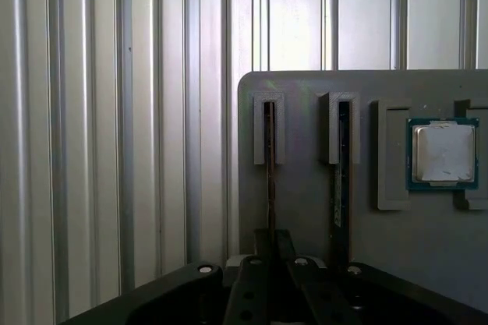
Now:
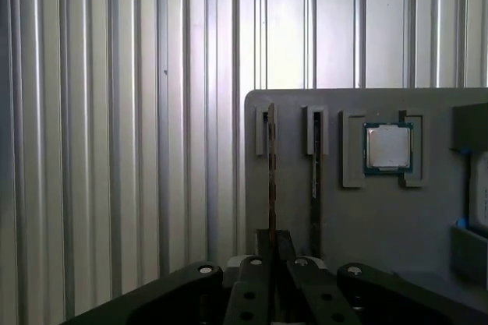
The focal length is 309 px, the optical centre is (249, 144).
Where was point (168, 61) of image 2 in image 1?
[133, 34]
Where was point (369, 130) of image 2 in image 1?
[415, 128]
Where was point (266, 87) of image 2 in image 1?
[269, 68]
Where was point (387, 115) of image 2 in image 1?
[440, 108]
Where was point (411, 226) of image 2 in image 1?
[472, 264]
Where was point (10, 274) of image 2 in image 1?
out of view
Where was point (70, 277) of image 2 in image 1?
out of view
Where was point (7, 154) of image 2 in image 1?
out of view
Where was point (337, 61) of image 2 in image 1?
[366, 33]
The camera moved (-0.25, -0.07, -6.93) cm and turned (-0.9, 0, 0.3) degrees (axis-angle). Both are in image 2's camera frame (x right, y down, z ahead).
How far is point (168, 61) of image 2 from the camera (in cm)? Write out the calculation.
Same point in image 1: (133, 34)
Lens distortion: small
Corrected for the turn = (133, 34) rotated by (0.9, 0, -0.3) degrees = (132, 29)
Disparity in x = 132 - 168 = -36 px
Pixels from centre = 132 - 249 = -117 px
Depth = (focal length × move right - pixels from centre × move ahead) / disparity = (309 × (-0.25) - (-117) × (-6.93)) / (-36) = (-77.25 - 810.81) / (-36) = -888.06 / (-36) = 24.7 cm
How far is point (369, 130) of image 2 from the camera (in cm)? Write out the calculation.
Same point in image 1: (415, 128)
Lens distortion: small
Corrected for the turn = (415, 128) rotated by (0.9, 0, -0.3) degrees = (415, 122)
Disparity in x = 415 - 369 = 46 px
Pixels from centre = 415 - 249 = 166 px
Depth = (focal length × move right - pixels from centre × move ahead) / disparity = (309 × (-0.25) - 166 × (-6.93)) / 46 = (-77.25 - (-1150.38)) / 46 = 1073.13 / 46 = 23.3 cm
